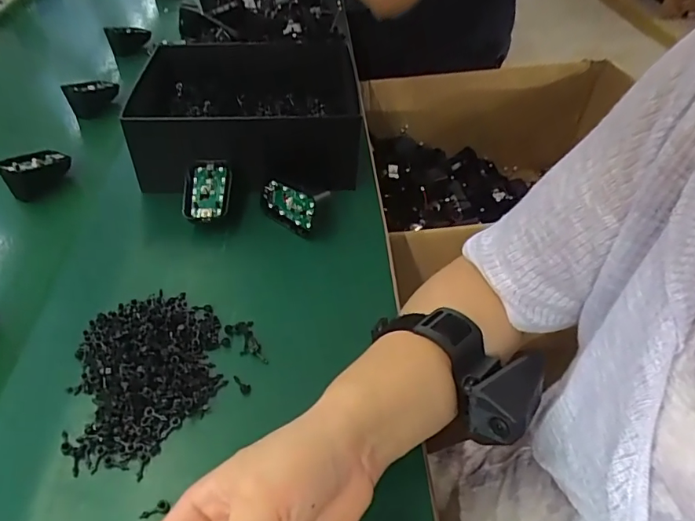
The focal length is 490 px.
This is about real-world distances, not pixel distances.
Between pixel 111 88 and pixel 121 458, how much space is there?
0.508 meters

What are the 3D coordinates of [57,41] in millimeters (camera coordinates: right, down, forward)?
(-649, -490, 1043)

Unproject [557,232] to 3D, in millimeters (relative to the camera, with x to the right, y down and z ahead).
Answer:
(119, -16, 293)

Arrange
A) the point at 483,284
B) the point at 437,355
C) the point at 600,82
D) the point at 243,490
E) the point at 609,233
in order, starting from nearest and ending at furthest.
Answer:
1. the point at 243,490
2. the point at 609,233
3. the point at 437,355
4. the point at 483,284
5. the point at 600,82

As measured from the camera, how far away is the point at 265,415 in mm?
342

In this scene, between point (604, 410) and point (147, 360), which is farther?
point (147, 360)

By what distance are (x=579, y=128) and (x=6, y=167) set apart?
897 mm

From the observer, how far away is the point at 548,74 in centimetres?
88.2

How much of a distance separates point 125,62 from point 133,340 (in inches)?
21.71

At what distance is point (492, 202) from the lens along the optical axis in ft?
2.706

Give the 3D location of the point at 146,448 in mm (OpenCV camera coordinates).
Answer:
(-133, 124, 312)

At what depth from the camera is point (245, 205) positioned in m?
0.509

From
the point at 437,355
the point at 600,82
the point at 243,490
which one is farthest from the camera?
the point at 600,82

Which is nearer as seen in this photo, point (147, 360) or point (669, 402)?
point (669, 402)

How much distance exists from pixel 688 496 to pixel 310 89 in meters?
0.587

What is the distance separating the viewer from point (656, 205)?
0.776 ft

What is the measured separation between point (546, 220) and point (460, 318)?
79 mm

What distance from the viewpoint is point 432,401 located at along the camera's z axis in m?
0.285

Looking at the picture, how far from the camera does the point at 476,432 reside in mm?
287

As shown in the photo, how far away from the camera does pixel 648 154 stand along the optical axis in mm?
240

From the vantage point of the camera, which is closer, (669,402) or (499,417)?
(669,402)

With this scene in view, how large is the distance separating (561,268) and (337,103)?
40.3 cm

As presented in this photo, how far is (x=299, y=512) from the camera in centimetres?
20.6
